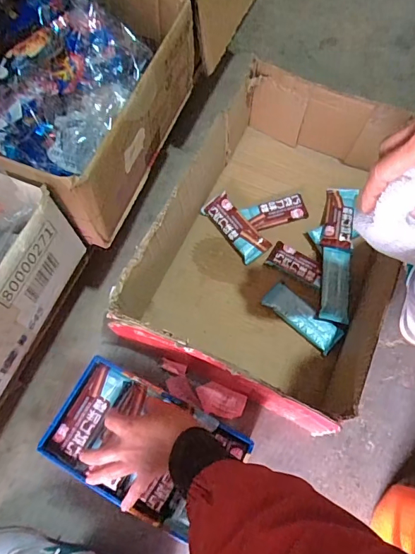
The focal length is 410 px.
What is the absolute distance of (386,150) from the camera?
33.7 centimetres

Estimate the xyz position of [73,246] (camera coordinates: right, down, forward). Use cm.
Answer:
(-15.1, -3.4, 46.5)

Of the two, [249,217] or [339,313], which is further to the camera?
[249,217]

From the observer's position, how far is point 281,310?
656mm

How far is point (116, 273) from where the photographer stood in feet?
2.306

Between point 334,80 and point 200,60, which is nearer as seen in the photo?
point 200,60

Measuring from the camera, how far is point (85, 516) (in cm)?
57.0

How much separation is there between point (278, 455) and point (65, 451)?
0.966 ft

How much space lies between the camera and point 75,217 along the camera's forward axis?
440 millimetres

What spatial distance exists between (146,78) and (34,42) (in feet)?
0.385

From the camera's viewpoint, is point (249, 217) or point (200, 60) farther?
point (249, 217)

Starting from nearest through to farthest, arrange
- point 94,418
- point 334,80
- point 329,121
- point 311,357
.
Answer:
1. point 94,418
2. point 311,357
3. point 329,121
4. point 334,80

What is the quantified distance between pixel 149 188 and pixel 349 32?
0.578 m

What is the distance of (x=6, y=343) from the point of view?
0.406 m

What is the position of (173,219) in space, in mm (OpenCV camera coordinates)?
(-50, -84, 603)

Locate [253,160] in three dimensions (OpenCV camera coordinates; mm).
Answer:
(85, -216, 769)

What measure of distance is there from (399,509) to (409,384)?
0.195 m

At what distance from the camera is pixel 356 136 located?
71.2cm

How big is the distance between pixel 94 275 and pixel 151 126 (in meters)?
0.290

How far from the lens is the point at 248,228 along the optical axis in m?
0.700

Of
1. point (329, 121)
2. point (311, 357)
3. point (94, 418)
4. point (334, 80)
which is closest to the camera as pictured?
point (94, 418)

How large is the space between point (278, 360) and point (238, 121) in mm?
437

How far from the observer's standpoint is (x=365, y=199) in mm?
350
